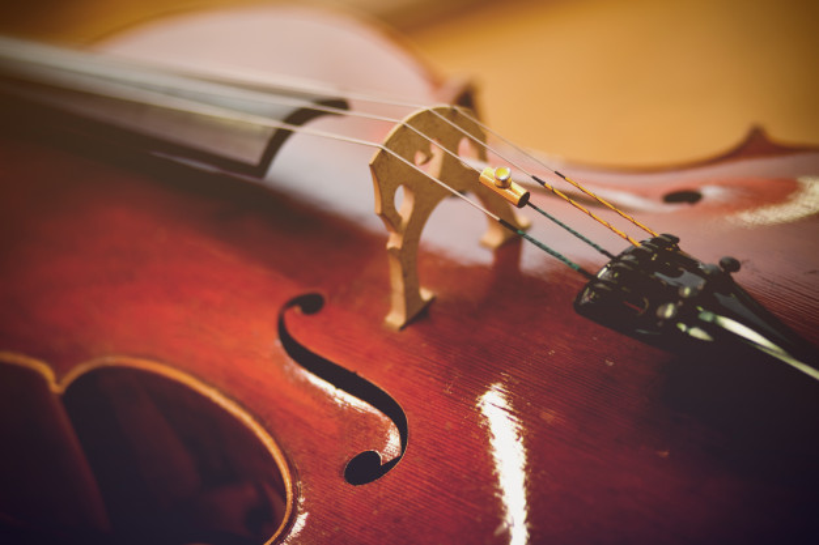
Estimate the distance from the camera to the f-hole curve at (349,386). (Unit: metres)
Answer: Estimated at 0.229 m.
how far the spot at (442,358) from the f-hole curve at (349,386)
(Unit: metres)
Answer: approx 0.038 m
Which is closer: the spot at (442,358), the spot at (75,212)?
Answer: It's the spot at (442,358).
Estimate the distance from the camera to the spot at (429,301). (Unit: metres)
Answer: Approximately 0.243 m.
